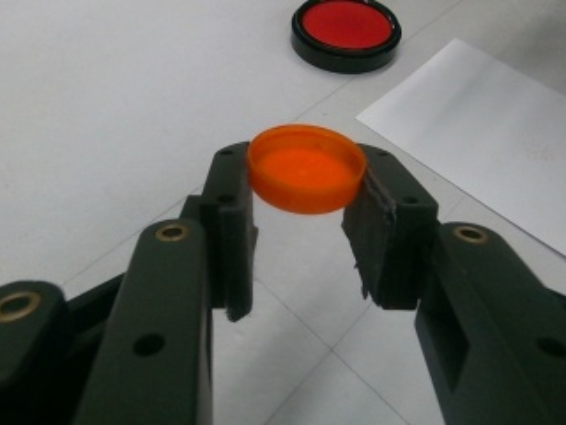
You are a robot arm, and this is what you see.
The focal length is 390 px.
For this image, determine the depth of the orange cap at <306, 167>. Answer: Around 10.7 centimeters.
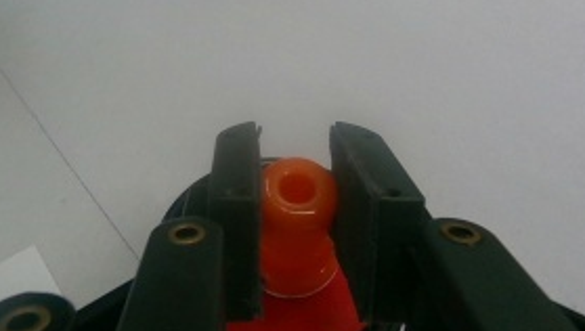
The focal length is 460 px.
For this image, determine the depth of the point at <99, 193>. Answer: Around 14.4 centimeters.
